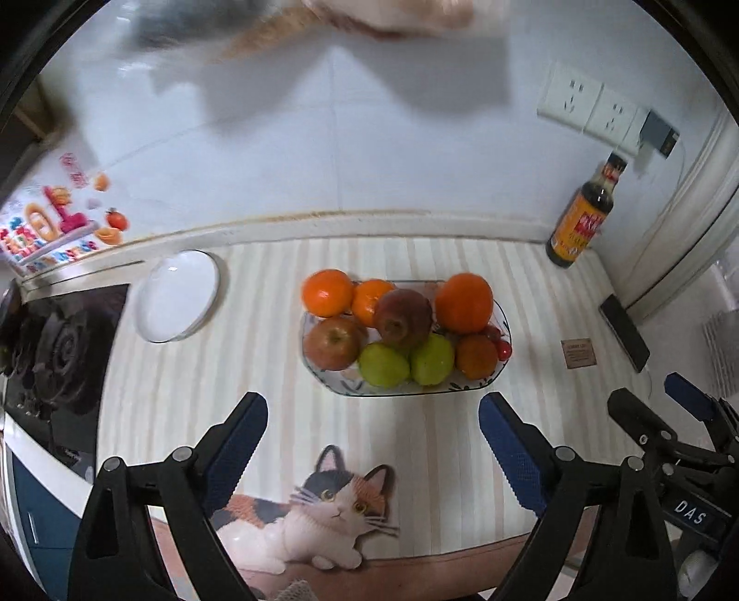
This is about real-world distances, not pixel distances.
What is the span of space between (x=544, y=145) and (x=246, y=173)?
0.439 m

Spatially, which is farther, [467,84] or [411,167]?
[411,167]

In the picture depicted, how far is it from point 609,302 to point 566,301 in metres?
0.116

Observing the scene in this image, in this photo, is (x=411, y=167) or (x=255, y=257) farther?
(x=255, y=257)

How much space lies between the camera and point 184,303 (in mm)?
395

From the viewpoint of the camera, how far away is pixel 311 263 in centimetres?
44.1

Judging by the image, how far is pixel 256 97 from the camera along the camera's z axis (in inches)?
9.64

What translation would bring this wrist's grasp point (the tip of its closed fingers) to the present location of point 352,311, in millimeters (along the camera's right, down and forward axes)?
(-24, -39, 225)

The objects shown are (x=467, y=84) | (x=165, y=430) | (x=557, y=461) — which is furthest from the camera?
(x=165, y=430)

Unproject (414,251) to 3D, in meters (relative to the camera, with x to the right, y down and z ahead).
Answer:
(0.071, -0.104, 0.455)

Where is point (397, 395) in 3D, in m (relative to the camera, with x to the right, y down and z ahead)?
(0.033, 0.101, 0.344)

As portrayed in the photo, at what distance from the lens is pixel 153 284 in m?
0.400

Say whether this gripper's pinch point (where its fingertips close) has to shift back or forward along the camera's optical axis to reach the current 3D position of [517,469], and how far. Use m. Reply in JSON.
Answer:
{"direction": "back", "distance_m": 0.055}

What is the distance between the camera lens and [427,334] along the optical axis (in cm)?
30.8

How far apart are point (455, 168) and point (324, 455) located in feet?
1.387

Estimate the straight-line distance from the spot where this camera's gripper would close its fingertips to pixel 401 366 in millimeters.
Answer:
182

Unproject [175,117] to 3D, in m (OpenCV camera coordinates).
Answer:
(-0.256, -0.257, 0.235)

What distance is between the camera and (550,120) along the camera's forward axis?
0.263 metres

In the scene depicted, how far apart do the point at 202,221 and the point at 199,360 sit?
242 mm

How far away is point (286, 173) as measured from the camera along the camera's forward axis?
0.357 metres

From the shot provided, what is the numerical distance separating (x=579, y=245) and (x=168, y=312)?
0.715m

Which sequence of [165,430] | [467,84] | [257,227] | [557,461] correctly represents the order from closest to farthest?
[557,461] → [467,84] → [165,430] → [257,227]

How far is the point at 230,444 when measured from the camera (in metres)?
0.078

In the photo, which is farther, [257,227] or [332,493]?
[257,227]

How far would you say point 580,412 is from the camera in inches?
12.79

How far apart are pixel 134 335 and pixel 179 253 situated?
0.171 metres

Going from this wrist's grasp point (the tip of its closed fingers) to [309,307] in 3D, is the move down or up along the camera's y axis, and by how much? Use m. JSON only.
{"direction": "up", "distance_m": 0.043}
